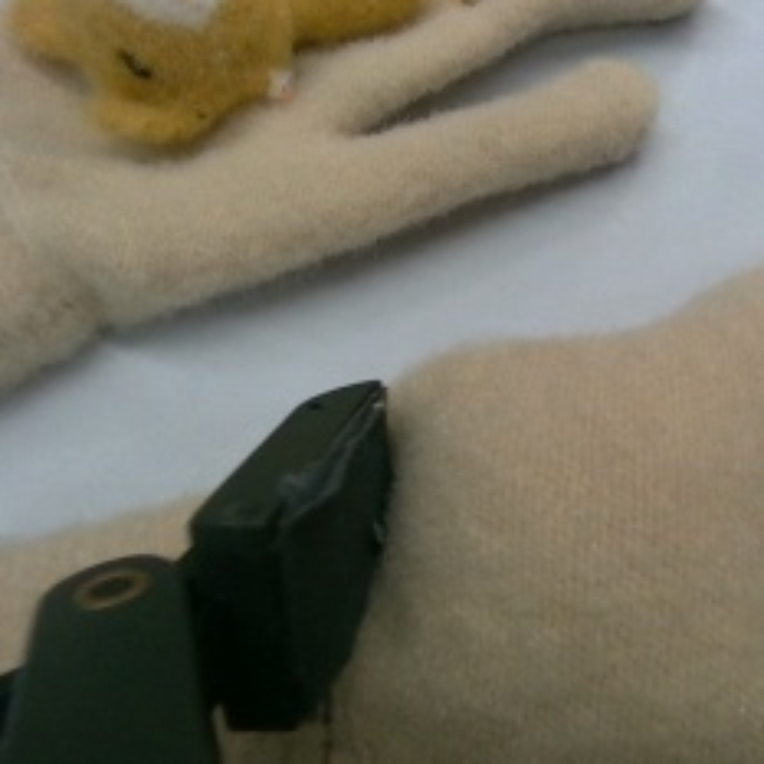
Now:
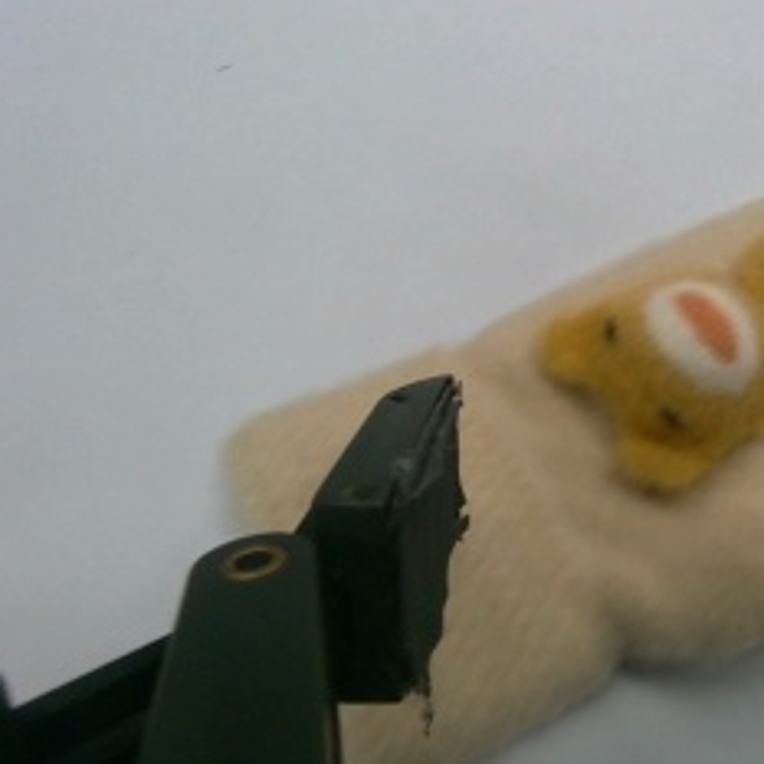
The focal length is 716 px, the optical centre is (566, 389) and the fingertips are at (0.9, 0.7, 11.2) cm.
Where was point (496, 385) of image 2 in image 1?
out of view
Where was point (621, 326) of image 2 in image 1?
out of view
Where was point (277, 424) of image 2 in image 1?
out of view
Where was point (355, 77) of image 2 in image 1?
out of view
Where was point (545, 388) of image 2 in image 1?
[24, 67]
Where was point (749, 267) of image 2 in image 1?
out of view
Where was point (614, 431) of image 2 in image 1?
[87, 94]
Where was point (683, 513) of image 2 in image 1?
[163, 170]
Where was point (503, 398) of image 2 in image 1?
out of view
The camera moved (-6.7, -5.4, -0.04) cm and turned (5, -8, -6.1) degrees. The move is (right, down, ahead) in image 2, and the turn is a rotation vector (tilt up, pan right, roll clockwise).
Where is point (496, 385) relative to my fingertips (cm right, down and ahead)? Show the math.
Match in image 1: out of view, so can't triangulate
Depth by eye ≈ 13.9 cm
Right of the camera = (x - centre x) * depth / focal length = (496 - 566) * 13.9 / 716 = -1.4 cm
Down from the camera = (y - centre y) * depth / focal length = (385 - 389) * 13.9 / 716 = -0.1 cm
Offset = (right, down, depth) - fingertips = (-1.4, -0.1, 13.9) - (0.9, 0.7, 11.2) = (-2.3, -0.8, 2.7) cm
If I closed now, would that point be between the fingertips? no
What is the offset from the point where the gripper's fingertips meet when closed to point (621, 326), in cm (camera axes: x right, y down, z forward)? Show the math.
Match in image 1: out of view, so can't triangulate
Depth by eye ≈ 13.2 cm
Right of the camera = (x - centre x) * depth / focal length = (621 - 566) * 13.2 / 716 = 1.0 cm
Down from the camera = (y - centre y) * depth / focal length = (326 - 389) * 13.2 / 716 = -1.2 cm
Offset = (right, down, depth) - fingertips = (1.0, -1.2, 13.2) - (0.9, 0.7, 11.2) = (0.1, -1.9, 2.0) cm
If I closed now, would that point be between the fingertips? no
